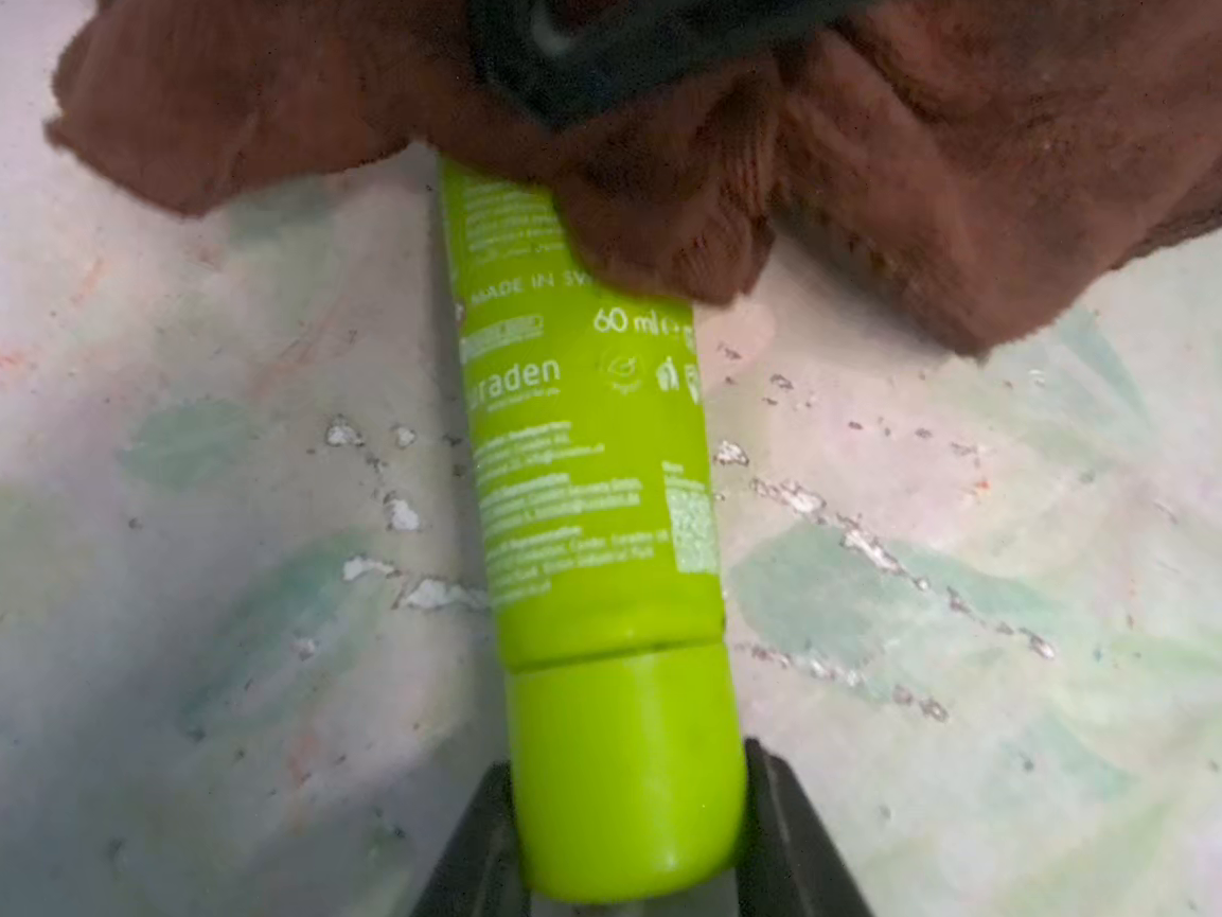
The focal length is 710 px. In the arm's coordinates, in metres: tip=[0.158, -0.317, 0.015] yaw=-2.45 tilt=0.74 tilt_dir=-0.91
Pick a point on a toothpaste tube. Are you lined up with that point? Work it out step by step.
Toothpaste tube: at (594, 479)
Spot straight below the gripper: (635, 759)
Gap right in the image: about -0.005 m
Gap up in the image: about 0.033 m
Image right, in the arm's axes = (cos(yaw), sin(yaw)) = (cos(-2.45), sin(-2.45)) = (-0.770, -0.638)
Image up, in the arm's axes = (-sin(yaw), cos(yaw)) = (0.638, -0.770)
Move = gap right * image right + gap up * image up = -0.005 * (-0.770, -0.638) + 0.033 * (0.638, -0.770) = (0.025, -0.022) m
New position = tip + move = (0.158, -0.317) + (0.025, -0.022) = (0.183, -0.339) m
Length of the move = sqrt(0.025^2 + (-0.022)^2) = 0.033 m
Lined up (within 0.02 m)? 0.033 >= 0.02, so no
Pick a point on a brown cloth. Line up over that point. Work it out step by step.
Brown cloth: at (1013, 125)
Spot straight below the gripper: (635, 759)
Gap right in the image: about 0.057 m
Gap up in the image: about 0.083 m
Image right, in the arm's axes = (cos(yaw), sin(yaw)) = (cos(-2.45), sin(-2.45)) = (-0.770, -0.638)
Image up, in the arm's axes = (-sin(yaw), cos(yaw)) = (0.638, -0.770)
Move = gap right * image right + gap up * image up = 0.057 * (-0.770, -0.638) + 0.083 * (0.638, -0.770) = (0.009, -0.100) m
New position = tip + move = (0.158, -0.317) + (0.009, -0.100) = (0.167, -0.417) m
Length of the move = sqrt(0.009^2 + (-0.100)^2) = 0.100 m
Already lined up (within 0.02 m)? 0.100 >= 0.02, so no
